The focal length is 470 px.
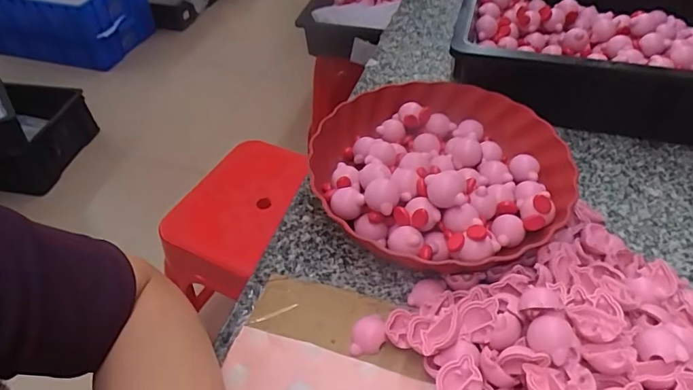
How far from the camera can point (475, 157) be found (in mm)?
457

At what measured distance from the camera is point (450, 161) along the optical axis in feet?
1.527

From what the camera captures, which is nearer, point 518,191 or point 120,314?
point 120,314

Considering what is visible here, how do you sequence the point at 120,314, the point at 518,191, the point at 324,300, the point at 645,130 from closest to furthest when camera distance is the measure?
the point at 120,314 → the point at 324,300 → the point at 518,191 → the point at 645,130

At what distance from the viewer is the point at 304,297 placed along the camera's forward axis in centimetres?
38.9

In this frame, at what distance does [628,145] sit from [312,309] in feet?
1.269

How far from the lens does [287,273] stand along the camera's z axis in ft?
1.345

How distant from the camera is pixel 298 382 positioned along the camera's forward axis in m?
0.337

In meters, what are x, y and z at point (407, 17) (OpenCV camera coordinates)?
(0.091, -0.267, 0.706)

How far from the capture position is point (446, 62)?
24.53 inches

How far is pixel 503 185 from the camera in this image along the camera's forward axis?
1.432 ft

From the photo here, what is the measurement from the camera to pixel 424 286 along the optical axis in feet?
1.273

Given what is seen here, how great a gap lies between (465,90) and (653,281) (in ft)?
0.832

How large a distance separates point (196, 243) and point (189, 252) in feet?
0.057

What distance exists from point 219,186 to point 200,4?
5.184 feet

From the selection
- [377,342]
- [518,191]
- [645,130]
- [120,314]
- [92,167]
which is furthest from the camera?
[92,167]

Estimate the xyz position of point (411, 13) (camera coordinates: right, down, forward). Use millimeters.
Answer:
(98, -276, 712)

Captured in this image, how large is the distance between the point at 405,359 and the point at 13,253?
0.854 feet

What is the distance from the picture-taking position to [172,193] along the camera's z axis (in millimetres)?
1695

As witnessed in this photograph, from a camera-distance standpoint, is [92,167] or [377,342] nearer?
[377,342]

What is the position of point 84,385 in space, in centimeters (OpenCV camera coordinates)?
(-29.0, 21.1, 52.0)

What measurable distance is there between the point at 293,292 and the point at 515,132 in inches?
11.32
